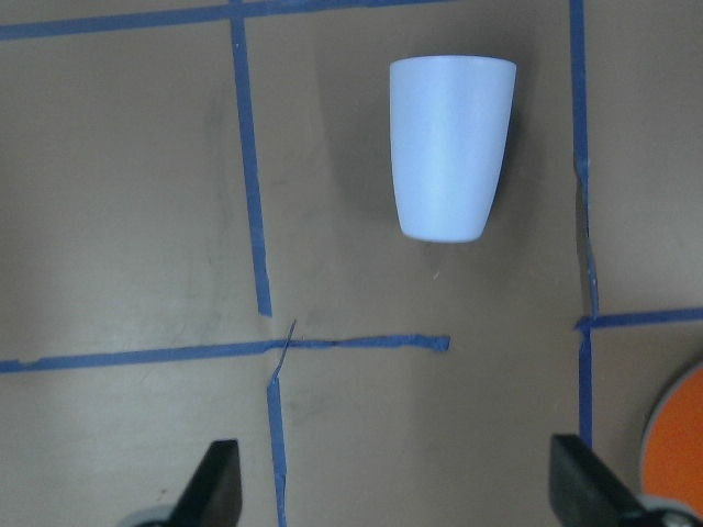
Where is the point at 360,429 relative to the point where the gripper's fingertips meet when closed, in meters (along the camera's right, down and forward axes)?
(-0.006, 0.068, 0.230)

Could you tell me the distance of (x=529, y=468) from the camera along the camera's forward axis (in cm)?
39.5

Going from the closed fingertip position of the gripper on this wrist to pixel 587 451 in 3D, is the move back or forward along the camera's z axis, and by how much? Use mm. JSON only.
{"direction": "back", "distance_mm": 29}

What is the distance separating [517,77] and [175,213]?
0.861 feet

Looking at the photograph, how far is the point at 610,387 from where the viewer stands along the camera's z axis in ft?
1.267

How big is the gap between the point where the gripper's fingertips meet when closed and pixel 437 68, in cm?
21.3

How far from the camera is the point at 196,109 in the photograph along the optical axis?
14.17 inches

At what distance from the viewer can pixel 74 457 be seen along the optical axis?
0.393 m

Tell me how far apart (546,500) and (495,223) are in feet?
0.726

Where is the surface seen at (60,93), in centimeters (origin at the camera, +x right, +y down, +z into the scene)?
(-20.6, -12.1, 35.8)

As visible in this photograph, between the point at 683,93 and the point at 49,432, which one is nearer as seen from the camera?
the point at 683,93

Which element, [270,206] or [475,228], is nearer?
[475,228]

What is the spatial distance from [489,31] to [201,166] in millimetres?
223

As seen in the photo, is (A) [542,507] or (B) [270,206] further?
(A) [542,507]

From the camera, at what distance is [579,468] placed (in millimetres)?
126

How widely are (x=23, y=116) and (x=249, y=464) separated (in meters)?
0.304

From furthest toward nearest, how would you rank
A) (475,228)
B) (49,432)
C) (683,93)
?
1. (49,432)
2. (683,93)
3. (475,228)

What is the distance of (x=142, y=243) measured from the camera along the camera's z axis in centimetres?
37.2

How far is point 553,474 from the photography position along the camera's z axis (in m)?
0.144

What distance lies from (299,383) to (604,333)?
0.232 metres

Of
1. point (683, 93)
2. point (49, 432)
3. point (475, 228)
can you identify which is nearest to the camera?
point (475, 228)

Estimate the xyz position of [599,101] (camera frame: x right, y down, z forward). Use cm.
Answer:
(17.4, -11.6, 36.0)

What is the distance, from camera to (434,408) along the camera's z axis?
1.275 feet

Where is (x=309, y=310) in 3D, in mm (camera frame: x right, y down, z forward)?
(-32, 33, 379)

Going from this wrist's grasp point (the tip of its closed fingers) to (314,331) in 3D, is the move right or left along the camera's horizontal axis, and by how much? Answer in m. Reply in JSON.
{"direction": "left", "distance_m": 0.041}

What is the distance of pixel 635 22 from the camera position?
353 mm

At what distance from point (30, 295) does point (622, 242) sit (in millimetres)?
438
